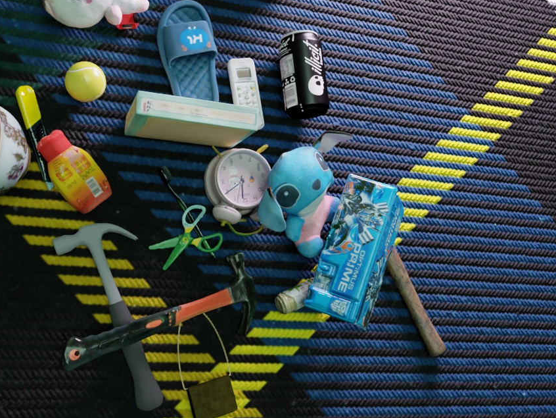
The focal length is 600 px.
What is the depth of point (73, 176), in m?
0.932
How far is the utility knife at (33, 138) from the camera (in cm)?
97.1
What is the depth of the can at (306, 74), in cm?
110.0
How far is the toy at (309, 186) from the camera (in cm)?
103.4
